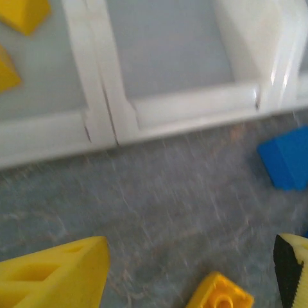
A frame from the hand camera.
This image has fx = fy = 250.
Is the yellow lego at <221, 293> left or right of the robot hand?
Pretty sure it's right.

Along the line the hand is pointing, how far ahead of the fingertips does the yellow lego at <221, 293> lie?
Around 44 mm forward.

